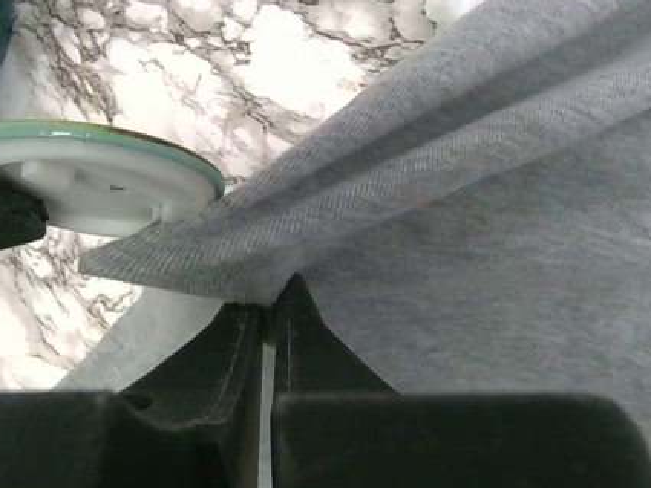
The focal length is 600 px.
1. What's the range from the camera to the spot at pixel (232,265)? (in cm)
approximately 12 cm
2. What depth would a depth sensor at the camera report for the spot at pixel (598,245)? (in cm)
approximately 19 cm
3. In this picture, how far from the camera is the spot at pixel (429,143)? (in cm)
approximately 14 cm
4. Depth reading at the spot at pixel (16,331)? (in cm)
approximately 36 cm
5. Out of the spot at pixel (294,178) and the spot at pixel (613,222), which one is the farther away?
the spot at pixel (613,222)
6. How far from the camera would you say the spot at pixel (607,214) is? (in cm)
approximately 19 cm
